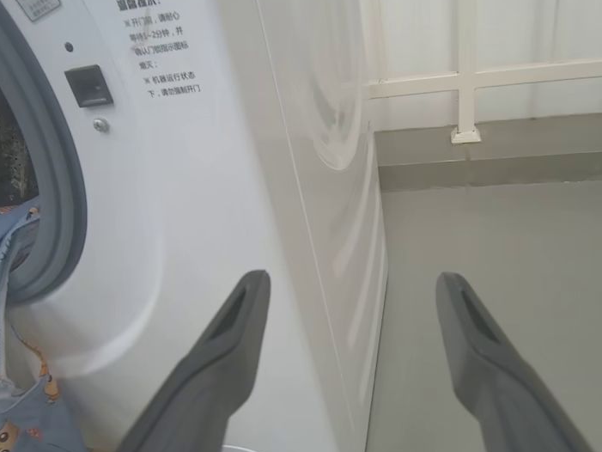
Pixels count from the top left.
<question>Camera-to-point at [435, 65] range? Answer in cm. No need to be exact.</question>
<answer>Close to 103 centimeters.</answer>
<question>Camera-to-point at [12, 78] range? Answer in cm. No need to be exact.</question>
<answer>Close to 27 centimeters.</answer>
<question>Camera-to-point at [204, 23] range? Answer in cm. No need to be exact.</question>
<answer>Close to 20 centimeters.</answer>
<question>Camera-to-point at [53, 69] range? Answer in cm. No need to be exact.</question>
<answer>Close to 26 centimeters.</answer>
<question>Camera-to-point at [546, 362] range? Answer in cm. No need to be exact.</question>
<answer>Close to 53 centimeters.</answer>
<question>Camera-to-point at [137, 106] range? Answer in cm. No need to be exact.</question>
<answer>Close to 23 centimeters.</answer>
